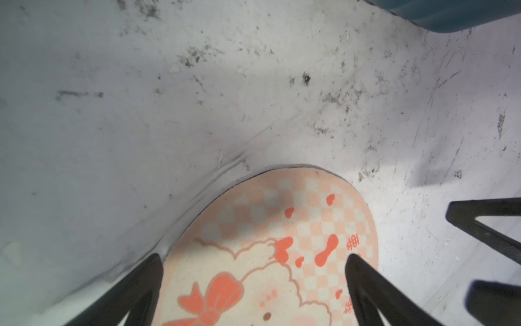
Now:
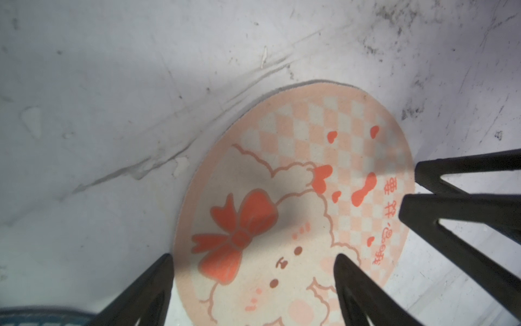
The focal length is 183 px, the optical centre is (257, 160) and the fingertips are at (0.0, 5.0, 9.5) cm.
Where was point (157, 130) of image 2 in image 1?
[126, 238]
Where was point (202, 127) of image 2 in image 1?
[167, 227]
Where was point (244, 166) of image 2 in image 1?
[207, 256]
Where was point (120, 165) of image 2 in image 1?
[93, 274]
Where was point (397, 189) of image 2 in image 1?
[360, 244]
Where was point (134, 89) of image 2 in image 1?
[102, 208]
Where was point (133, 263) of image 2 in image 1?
out of view
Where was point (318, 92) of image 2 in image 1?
[272, 178]
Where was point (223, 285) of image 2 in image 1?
out of view
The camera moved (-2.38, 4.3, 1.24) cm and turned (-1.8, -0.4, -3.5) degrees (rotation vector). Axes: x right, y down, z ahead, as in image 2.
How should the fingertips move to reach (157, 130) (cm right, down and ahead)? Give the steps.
Same point in image 1: (126, 238)
Lens distortion: small
Without the rotation = (126, 238) rotated by (1.8, 0.4, 3.5) degrees = (125, 223)
Shift in y = 223 − 130 = 93 px
Pixels from centre = 223 − 160 = 63 px
Depth = (focal length × move down − pixels from centre × move ahead) / shift = (183 × 4.3 − 63 × 1.24) / 93 = (786.9 − 78.12) / 93 = 708.78 / 93 = 7.6 cm
Right of the camera = (x − centre x) × depth / focal length = (157 − 257) × 7.6 / 183 = -4.2 cm
Down from the camera = (y − centre y) × depth / focal length = (130 − 160) × 7.6 / 183 = -1.2 cm
From the fingertips = (right, down, depth) − fingertips = (-4.2, -1.2, 7.6) − (0.0, 5.0, 9.5) = (-4.2, -6.2, -1.9) cm
Between the fingers? no
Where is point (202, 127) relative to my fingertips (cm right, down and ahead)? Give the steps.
Same point in image 1: (167, 227)
Lens distortion: small
Without the rotation = (167, 227) rotated by (1.8, 0.4, 3.5) degrees = (166, 215)
Shift in y = 215 − 127 = 88 px
Pixels from centre = 215 − 160 = 55 px
Depth = (focal length × move down − pixels from centre × move ahead) / shift = (183 × 4.3 − 55 × 1.24) / 88 = (786.9 − 68.2) / 88 = 718.7 / 88 = 8.2 cm
Right of the camera = (x − centre x) × depth / focal length = (202 − 257) × 8.2 / 183 = -2.5 cm
Down from the camera = (y − centre y) × depth / focal length = (127 − 160) × 8.2 / 183 = -1.5 cm
From the fingertips = (right, down, depth) − fingertips = (-2.5, -1.5, 8.2) − (0.0, 5.0, 9.5) = (-2.5, -6.5, -1.3) cm
Between the fingers? no
